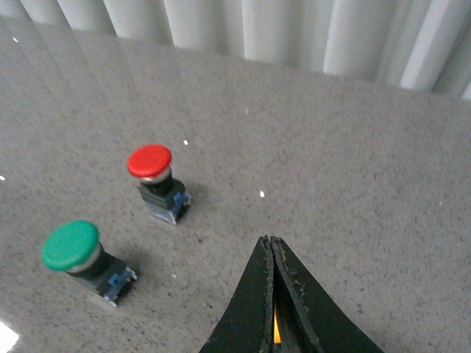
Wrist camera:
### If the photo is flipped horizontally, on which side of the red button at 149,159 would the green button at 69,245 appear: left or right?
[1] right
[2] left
[1] right

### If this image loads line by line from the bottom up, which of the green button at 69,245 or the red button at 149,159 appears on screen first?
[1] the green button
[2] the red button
[1] the green button

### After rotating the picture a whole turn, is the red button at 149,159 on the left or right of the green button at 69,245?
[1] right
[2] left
[1] right

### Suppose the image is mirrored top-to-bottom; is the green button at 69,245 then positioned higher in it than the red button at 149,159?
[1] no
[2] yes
[2] yes

